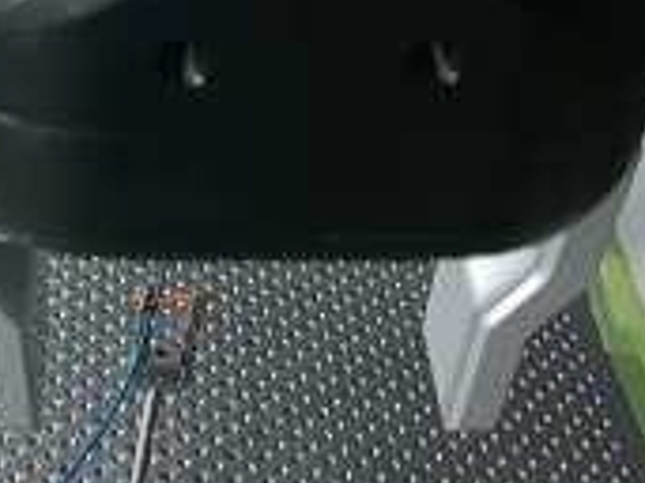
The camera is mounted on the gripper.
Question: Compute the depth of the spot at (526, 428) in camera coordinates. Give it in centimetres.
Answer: 76.1 centimetres

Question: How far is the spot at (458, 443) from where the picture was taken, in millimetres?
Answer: 737 millimetres

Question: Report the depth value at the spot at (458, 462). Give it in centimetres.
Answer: 72.4 centimetres

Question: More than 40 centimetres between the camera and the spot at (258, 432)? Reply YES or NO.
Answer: YES

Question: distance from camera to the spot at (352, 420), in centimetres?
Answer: 73.2 centimetres

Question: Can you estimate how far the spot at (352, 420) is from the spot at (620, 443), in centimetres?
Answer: 17.6 centimetres

